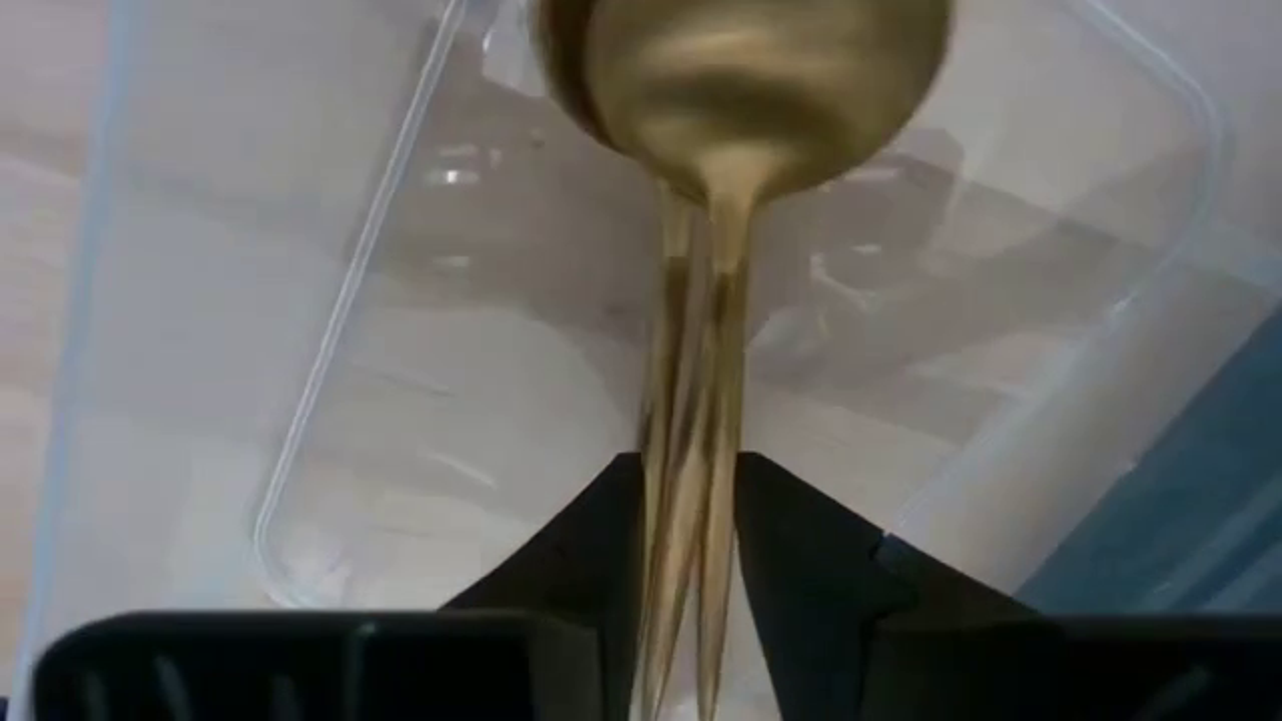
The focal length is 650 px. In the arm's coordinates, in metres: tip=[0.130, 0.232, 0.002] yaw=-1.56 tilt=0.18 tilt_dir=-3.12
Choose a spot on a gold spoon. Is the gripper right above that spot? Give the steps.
Gold spoon: at (742, 81)
Spot straight below the gripper: (698, 464)
Gap right in the image ~ 0.002 m
Gap up in the image ~ 0.061 m
Image right, in the arm's axes = (cos(yaw), sin(yaw)) = (cos(-1.56), sin(-1.56)) = (0.011, -1.000)
Image up, in the arm's axes = (-sin(yaw), cos(yaw)) = (1.000, 0.011)
Move = gap right * image right + gap up * image up = 0.002 * (0.011, -1.000) + 0.061 * (1.000, 0.011) = (0.061, -0.001) m
Goal = tip + move = (0.130, 0.232) + (0.061, -0.001) = (0.191, 0.231) m
Length of the move = sqrt(0.061**2 + (-0.001)**2) = 0.061 m
Lined up (within 0.02 m)? 0.061 >= 0.02, so no
